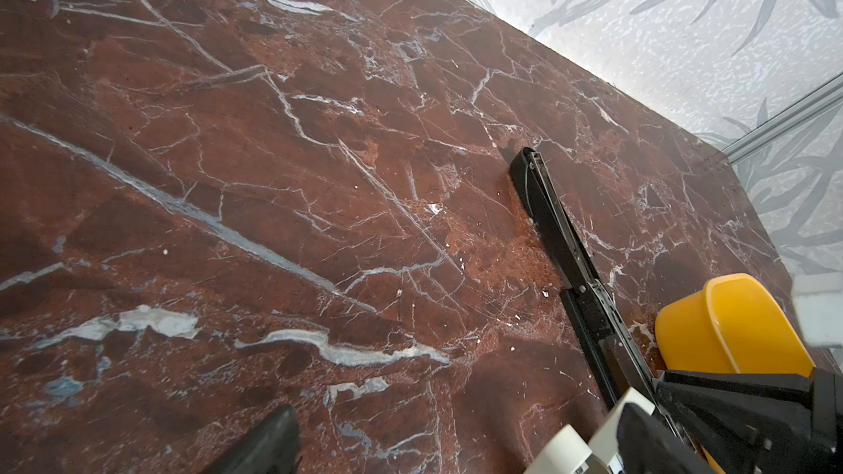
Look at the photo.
If you push the black stapler at pixel <552, 231> sideways from its left side, as seen from the camera, does it move toward the gripper or away from the gripper?
a. away from the gripper b. toward the gripper
a
If a hook dragged the yellow tub at pixel <730, 320> horizontally until it lined up with the picture's centre, would it move right or left?
a. right b. left
b
If someone wants the gripper to touch the black stapler at pixel <552, 231>, which way, right or left, should they move it in the camera's view?
a. right b. left
a
